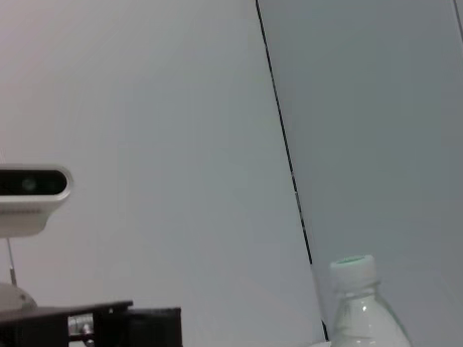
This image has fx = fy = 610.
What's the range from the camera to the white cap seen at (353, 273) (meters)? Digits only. 0.407
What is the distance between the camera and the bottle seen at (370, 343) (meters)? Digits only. 0.396
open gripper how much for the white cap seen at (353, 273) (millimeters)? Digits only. 30
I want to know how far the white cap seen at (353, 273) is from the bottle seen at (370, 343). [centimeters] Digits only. 4.5
